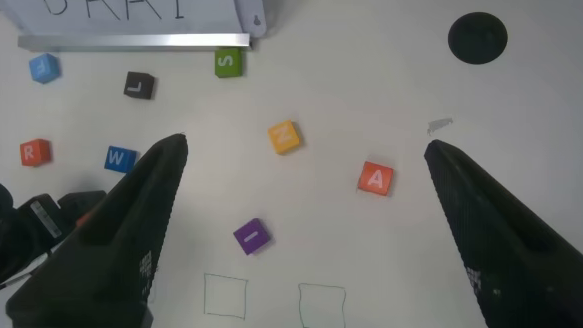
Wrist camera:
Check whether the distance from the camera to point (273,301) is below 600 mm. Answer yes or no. yes
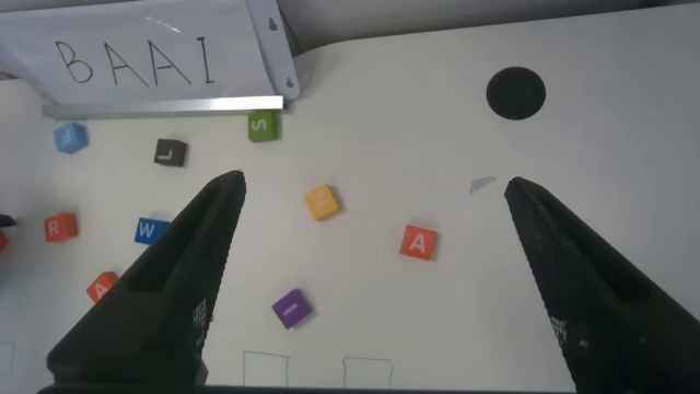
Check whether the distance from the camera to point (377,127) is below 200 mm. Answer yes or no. no
